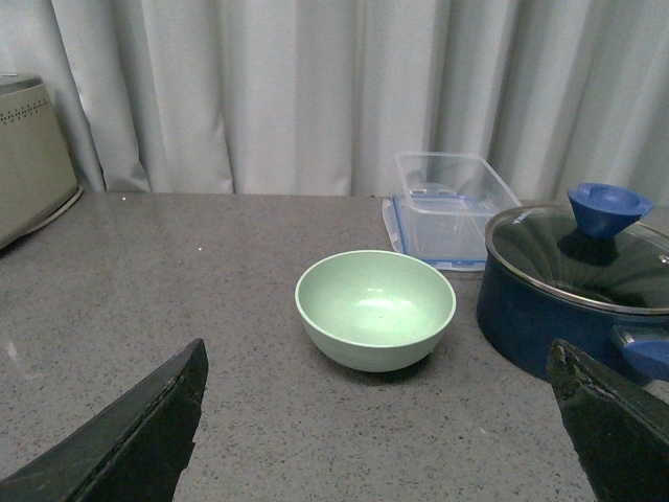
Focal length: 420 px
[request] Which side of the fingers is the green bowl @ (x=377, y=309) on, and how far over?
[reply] Roughly 3.4 cm to the right.
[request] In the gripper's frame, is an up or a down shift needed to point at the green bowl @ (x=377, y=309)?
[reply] The gripper should go down.
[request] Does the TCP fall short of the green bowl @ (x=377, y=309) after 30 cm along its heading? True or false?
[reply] false
